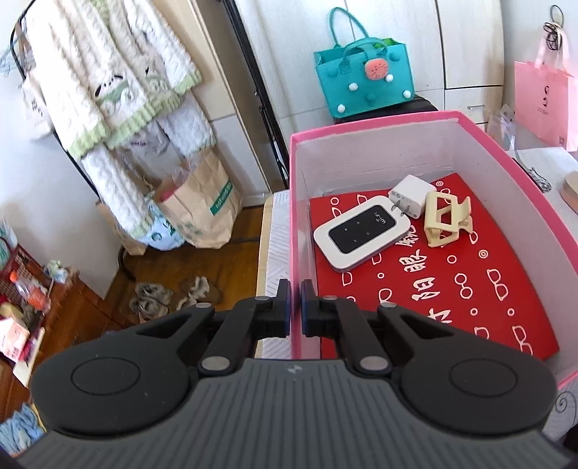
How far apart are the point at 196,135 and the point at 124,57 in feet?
1.583

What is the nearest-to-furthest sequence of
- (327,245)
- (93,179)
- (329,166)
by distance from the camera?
(327,245)
(329,166)
(93,179)

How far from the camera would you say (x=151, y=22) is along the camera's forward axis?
64.1 cm

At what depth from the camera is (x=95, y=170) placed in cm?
62.7

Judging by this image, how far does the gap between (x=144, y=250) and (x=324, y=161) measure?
1.199 m

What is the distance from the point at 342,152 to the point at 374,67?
56.0 centimetres

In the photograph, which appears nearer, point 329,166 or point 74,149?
point 329,166

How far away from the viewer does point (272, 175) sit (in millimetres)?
1368

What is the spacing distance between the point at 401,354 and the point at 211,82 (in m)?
1.153

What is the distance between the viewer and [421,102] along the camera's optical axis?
0.795 metres

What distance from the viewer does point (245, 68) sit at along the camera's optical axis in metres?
1.099

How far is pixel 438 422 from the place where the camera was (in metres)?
0.037

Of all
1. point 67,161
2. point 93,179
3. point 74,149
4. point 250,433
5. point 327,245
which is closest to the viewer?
point 250,433

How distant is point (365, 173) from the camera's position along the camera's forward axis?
0.318 metres

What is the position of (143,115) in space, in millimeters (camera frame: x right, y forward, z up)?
(-449, 675, 319)

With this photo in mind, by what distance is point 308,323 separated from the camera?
98mm

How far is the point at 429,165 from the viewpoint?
0.306 metres

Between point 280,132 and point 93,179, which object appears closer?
point 93,179

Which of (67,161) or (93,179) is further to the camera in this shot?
(67,161)

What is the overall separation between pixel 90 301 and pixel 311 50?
116.8 cm

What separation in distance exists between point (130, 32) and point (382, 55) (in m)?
0.827

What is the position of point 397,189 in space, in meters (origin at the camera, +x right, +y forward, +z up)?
(0.117, 0.288, 0.037)

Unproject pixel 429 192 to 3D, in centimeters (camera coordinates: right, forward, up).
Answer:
(15.0, 27.1, 3.4)
